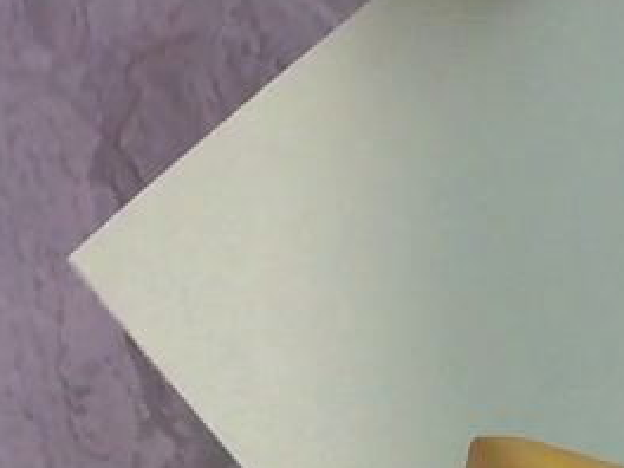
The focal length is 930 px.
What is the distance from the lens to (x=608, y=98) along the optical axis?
14.7cm

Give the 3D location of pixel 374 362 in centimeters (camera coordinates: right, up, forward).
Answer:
(0.9, -1.8, 13.7)

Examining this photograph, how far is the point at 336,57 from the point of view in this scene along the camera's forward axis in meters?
0.13

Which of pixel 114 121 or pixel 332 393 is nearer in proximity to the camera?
pixel 332 393

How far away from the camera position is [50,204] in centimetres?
18.0

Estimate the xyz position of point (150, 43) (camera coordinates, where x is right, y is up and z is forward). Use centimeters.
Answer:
(-3.5, 4.1, 19.4)

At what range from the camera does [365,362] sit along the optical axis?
0.446 ft

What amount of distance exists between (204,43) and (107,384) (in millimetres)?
74

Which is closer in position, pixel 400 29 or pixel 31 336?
pixel 400 29

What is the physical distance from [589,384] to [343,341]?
0.04 m

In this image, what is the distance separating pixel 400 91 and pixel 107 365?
75 millimetres

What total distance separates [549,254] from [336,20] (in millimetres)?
78

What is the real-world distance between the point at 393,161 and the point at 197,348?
0.04 metres

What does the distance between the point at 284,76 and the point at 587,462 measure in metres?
0.07

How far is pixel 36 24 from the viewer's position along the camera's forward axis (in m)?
0.20

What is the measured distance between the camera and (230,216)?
0.13 m

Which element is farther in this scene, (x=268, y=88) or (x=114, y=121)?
(x=114, y=121)

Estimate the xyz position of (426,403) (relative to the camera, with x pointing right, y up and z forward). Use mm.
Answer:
(16, -24, 141)

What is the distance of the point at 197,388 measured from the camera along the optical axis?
0.419 feet

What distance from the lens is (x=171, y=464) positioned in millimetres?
164

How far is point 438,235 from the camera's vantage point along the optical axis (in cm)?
13.9
